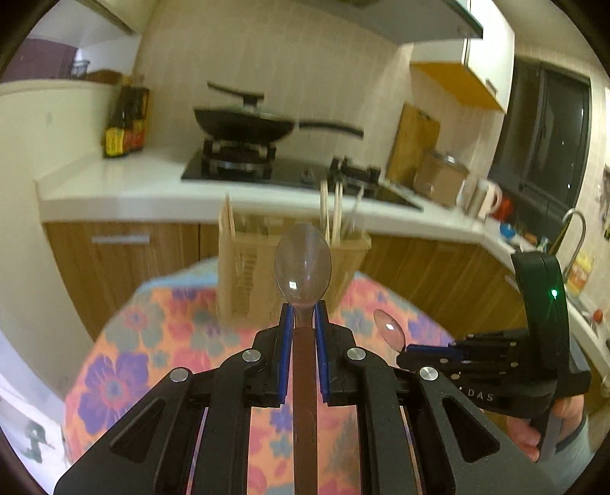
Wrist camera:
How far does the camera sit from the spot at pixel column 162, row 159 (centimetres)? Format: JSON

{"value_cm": 57.0}

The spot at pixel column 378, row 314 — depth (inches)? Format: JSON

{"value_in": 15.7}

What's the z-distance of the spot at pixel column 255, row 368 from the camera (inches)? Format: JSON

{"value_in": 2.9}

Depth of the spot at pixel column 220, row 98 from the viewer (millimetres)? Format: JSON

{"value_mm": 741}

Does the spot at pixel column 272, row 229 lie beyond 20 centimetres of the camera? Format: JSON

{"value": true}

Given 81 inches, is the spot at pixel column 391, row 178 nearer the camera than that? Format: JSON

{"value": true}

